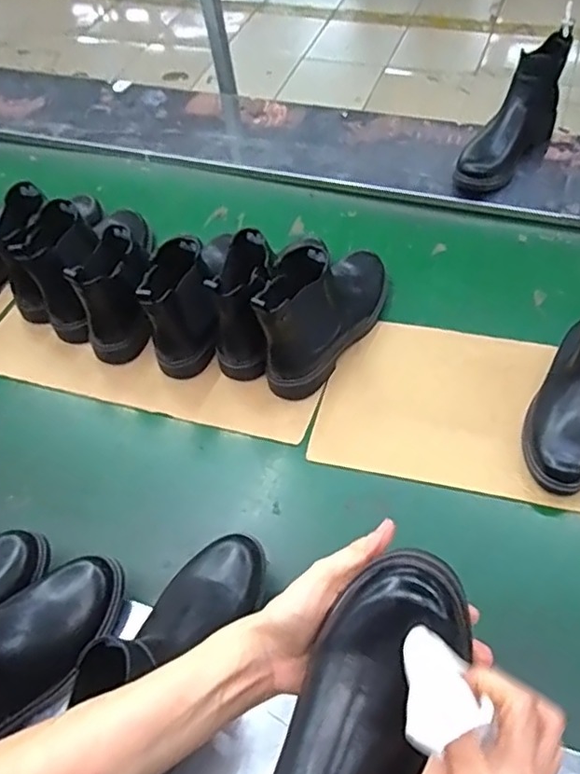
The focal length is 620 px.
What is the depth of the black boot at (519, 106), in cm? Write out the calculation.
Endpoints: (570, 33), (472, 196)
True size: about 31.6 cm
Size in the image = sqrt((570 - 472)^2 + (196 - 33)^2) = 190 px
Distance from the camera = focal length * true size / size in the image = 620 * 31.6 / 190 = 103.1 cm
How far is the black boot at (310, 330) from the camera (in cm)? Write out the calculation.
Endpoints: (309, 240), (308, 396)
True size: about 21.4 cm
Size in the image = sqrt((309 - 308)^2 + (396 - 240)^2) = 156 px
Distance from the camera = focal length * true size / size in the image = 620 * 21.4 / 156 = 85.1 cm
